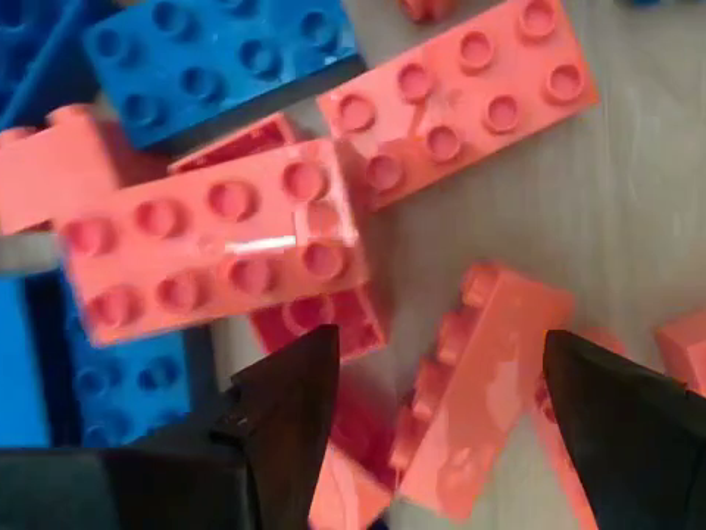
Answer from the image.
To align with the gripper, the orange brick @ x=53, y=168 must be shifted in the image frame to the right.
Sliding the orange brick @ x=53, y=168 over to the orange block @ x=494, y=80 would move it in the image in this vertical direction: up.
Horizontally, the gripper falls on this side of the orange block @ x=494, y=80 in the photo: left
